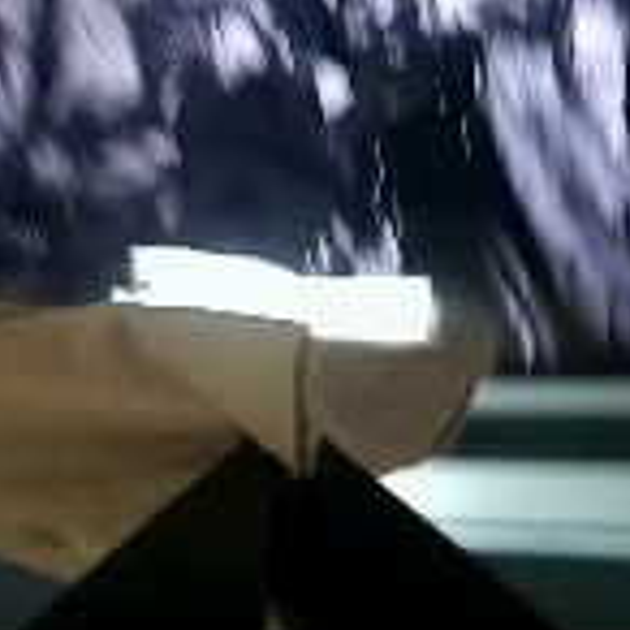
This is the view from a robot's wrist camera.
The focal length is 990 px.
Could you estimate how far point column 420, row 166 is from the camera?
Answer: about 49.0cm
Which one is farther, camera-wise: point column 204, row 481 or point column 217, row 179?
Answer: point column 217, row 179
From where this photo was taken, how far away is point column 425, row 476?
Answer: about 48.0cm
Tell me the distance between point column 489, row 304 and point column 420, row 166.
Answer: about 7.6cm
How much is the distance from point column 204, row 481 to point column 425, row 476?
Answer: about 35.0cm
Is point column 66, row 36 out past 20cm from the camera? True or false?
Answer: true
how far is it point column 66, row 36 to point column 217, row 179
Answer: about 11.9cm
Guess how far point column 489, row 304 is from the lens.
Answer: about 47.9cm
